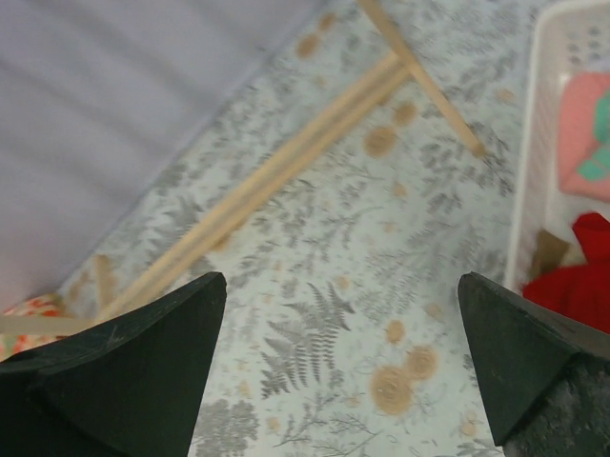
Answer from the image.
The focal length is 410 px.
Looking at this photo, is the point at [253, 390] or the point at [119, 370] farther from where the picture was taken? Reply in plain English.
Answer:
The more distant is the point at [253, 390].
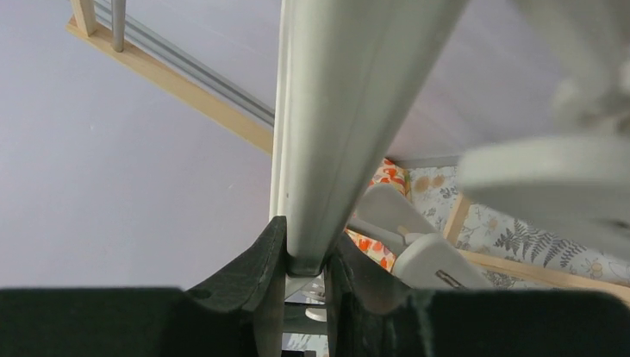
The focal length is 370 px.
Looking at this photo, is the point at [245, 246] or the point at [112, 112] farther from where the picture was taken? Reply in plain English.
Answer:
The more distant is the point at [245, 246].
